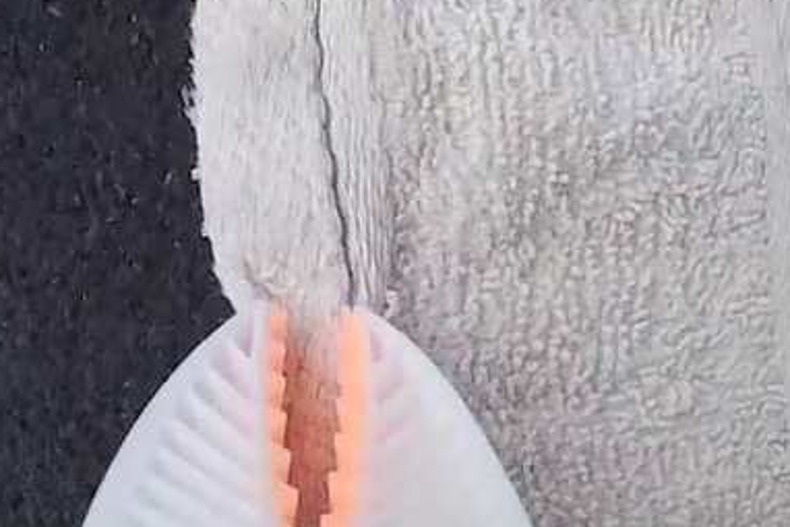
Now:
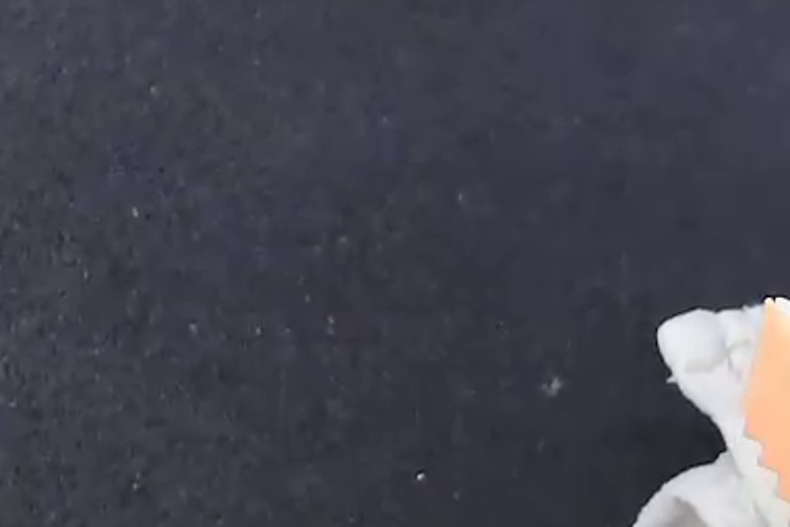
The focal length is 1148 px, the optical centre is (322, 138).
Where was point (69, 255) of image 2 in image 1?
out of view
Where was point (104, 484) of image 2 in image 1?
out of view
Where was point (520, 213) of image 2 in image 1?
out of view
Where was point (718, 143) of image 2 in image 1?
out of view
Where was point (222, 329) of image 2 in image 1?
out of view
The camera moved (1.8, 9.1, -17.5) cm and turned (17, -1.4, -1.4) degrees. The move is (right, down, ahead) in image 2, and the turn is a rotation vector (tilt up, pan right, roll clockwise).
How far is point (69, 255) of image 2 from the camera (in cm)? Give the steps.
Match in image 1: out of view, so can't triangulate
Depth by eye ≈ 24.0 cm
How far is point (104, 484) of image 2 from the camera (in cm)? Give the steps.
Match in image 1: out of view, so can't triangulate
Depth by eye ≈ 21.8 cm
